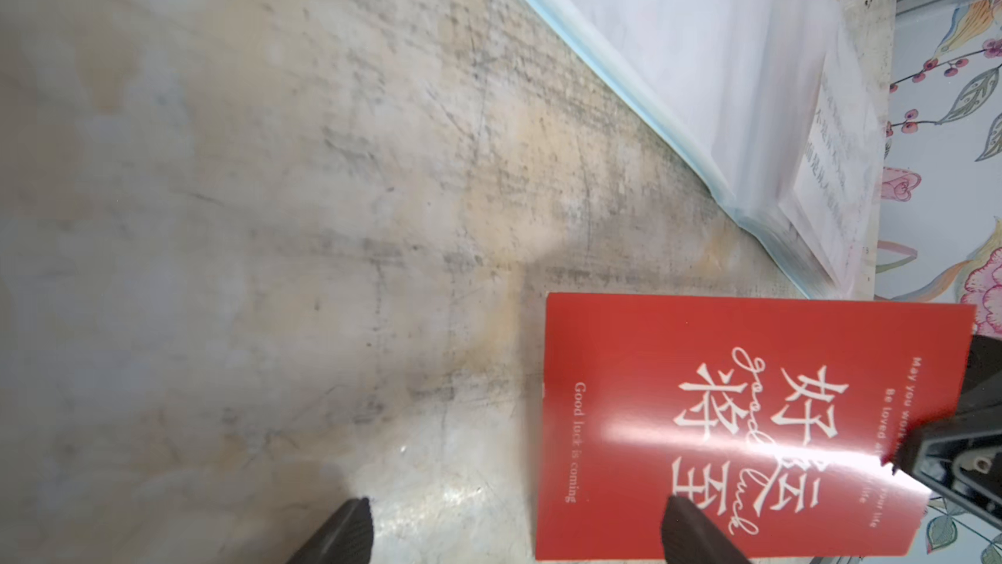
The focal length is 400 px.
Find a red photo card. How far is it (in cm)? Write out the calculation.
Pixel: (742, 404)
Endpoints: (543, 426), (903, 436)
Span in pixels = √((903 - 543)² + (436 - 426)²) = 360 px
Real span ≈ 12.1 cm
Depth = focal length · real span / span in pixels = 400 · 12.1 / 360 = 13.4 cm
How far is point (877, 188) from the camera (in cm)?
54.5
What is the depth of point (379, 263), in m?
0.101
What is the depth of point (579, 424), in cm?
12.4
